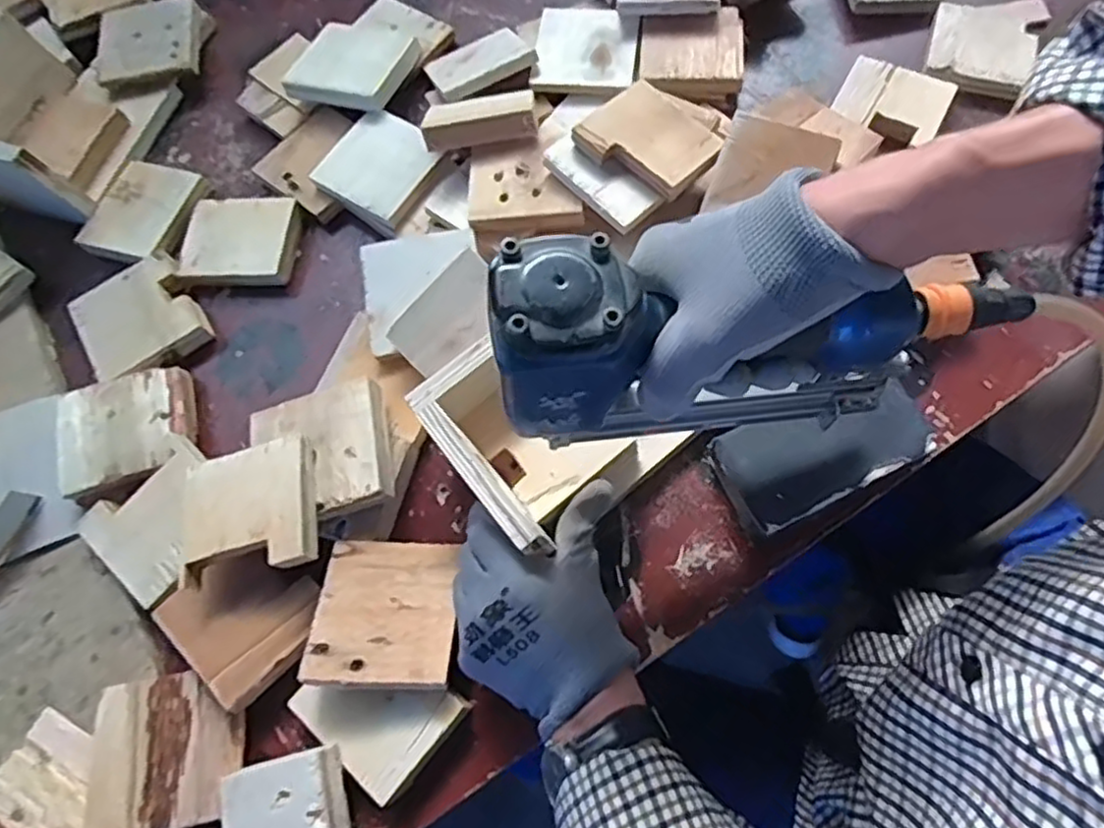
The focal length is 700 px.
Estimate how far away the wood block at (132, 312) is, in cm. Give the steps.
Endpoints: (94, 377), (203, 311)
Actual span: about 10.4 cm
Span in pixels = sqrt((203 - 94)^2 + (377 - 311)^2) = 127 px
Depth = focal length * actual span / span in pixels = 700 * 10.4 / 127 = 57.3 cm
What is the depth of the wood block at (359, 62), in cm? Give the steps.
Endpoints: (283, 86), (419, 46)
Actual span: about 13.0 cm
Span in pixels = sqrt((419 - 283)^2 + (86 - 46)^2) = 142 px
Depth = focal length * actual span / span in pixels = 700 * 13.0 / 142 = 64.1 cm
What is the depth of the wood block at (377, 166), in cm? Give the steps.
Endpoints: (413, 124), (348, 210)
Actual span: about 9.2 cm
Span in pixels = sqrt((413 - 348)^2 + (210 - 124)^2) = 108 px
Depth = focal length * actual span / span in pixels = 700 * 9.2 / 108 = 59.6 cm
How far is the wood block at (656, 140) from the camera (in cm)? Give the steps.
Endpoints: (598, 108), (706, 170)
Actual span: about 9.8 cm
Span in pixels = sqrt((706 - 598)^2 + (170 - 108)^2) = 125 px
Depth = focal length * actual span / span in pixels = 700 * 9.8 / 125 = 54.9 cm
